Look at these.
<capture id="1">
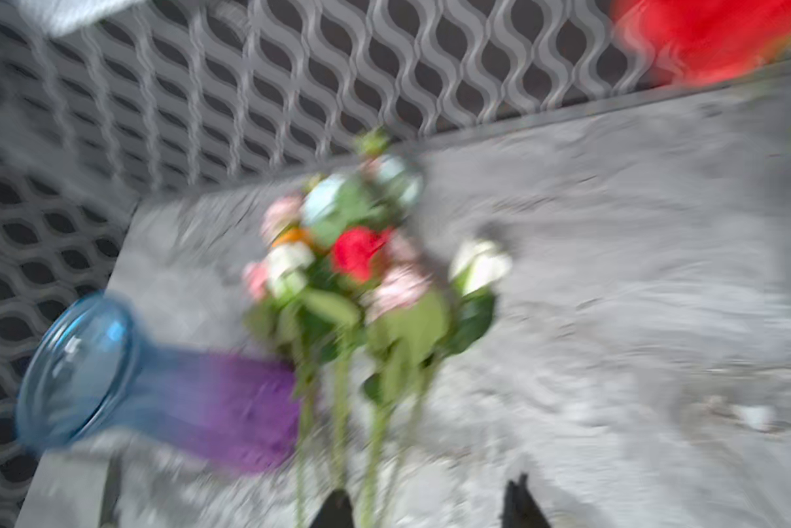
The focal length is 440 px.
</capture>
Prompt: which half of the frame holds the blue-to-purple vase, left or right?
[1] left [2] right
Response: 1

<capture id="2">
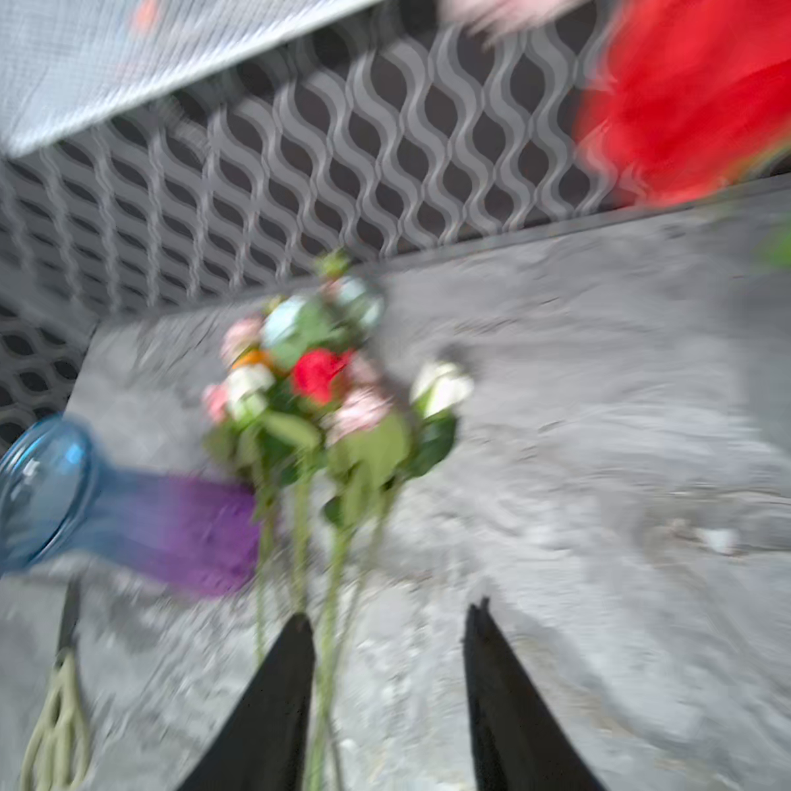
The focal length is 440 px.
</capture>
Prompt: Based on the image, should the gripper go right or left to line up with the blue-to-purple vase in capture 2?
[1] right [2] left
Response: 2

